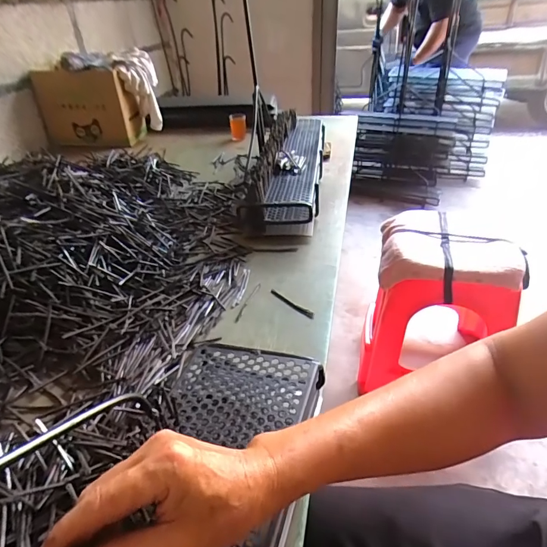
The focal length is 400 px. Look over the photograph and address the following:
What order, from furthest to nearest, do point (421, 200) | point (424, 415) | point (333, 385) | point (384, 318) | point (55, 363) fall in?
point (421, 200)
point (333, 385)
point (384, 318)
point (55, 363)
point (424, 415)

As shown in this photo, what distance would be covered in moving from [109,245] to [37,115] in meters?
1.002

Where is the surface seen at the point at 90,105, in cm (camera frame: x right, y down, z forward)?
(-62.0, -57.0, 135.9)

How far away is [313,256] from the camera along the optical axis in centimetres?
77.4

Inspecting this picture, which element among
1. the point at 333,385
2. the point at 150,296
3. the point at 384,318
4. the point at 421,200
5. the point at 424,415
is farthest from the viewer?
the point at 421,200

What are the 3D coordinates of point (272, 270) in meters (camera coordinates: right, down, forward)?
(-0.001, -0.005, 0.731)

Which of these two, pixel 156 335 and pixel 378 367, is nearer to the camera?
pixel 156 335

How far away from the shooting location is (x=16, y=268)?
59.6cm

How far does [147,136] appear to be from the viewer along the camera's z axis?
4.892ft

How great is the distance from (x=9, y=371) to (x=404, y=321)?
0.846 metres

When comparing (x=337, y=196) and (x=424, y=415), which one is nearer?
(x=424, y=415)

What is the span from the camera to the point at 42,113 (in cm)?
138.7

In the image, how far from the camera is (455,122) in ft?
7.964

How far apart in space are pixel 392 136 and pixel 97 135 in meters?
1.704

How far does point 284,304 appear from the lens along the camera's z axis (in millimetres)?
649

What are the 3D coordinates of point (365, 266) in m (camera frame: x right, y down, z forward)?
(0.407, -0.031, 1.783)

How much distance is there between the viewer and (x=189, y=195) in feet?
3.343

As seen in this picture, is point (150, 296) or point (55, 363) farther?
point (150, 296)

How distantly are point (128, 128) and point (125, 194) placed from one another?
612 mm

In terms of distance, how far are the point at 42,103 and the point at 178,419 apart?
1.402 metres

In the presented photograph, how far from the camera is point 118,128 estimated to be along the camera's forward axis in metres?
1.412

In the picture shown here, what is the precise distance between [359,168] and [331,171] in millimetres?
1574

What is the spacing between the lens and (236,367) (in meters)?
0.440
